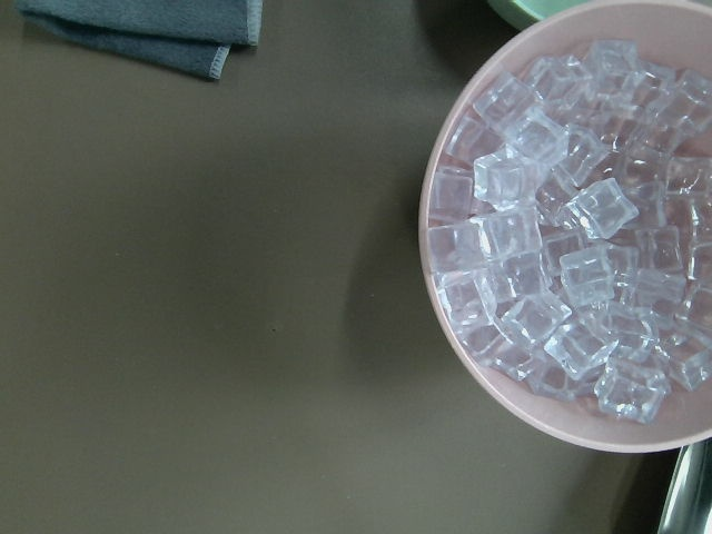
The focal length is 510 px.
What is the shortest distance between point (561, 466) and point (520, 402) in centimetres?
12.3

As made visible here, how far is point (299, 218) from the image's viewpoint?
0.312 m

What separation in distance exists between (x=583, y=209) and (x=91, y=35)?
29.0 centimetres

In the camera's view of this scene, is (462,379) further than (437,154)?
Yes

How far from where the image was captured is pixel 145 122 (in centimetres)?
30.2

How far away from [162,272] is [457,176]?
7.16 inches

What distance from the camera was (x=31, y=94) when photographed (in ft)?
0.973

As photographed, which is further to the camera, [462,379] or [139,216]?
[462,379]

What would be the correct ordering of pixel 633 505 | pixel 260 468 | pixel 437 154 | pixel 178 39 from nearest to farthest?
pixel 437 154
pixel 178 39
pixel 260 468
pixel 633 505

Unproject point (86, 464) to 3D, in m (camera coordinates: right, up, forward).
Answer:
(-0.163, -0.119, 0.308)

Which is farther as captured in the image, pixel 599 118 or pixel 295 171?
pixel 295 171

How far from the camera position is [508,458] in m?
0.330

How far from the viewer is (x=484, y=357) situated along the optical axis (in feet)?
0.819

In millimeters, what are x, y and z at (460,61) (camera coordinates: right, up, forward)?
(63, 125, 316)

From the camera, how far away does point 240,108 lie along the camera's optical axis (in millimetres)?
307

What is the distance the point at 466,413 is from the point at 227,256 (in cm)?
17.8

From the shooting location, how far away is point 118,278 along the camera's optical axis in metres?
0.305

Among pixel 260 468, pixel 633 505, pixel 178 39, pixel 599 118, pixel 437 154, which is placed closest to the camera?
pixel 437 154

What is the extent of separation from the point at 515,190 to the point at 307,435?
0.190 meters

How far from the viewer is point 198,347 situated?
1.019ft

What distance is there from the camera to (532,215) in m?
0.247

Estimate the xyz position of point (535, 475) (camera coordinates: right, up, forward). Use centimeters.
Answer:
(11.5, -13.6, 33.1)

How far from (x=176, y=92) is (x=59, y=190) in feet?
0.292
